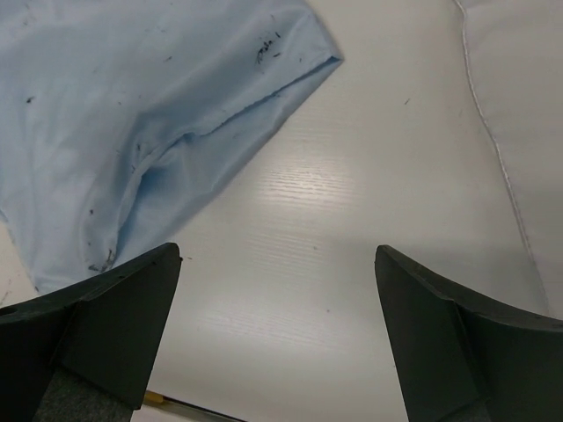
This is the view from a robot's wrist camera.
Q: Quick sanity check: is the pillow near (513, 37) closer than 40 centimetres to the end effector tips? (Y/N)
A: Y.
Q: Does the end effector need a leftward or rightward shift to align with the blue cloth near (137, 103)?
A: Left.
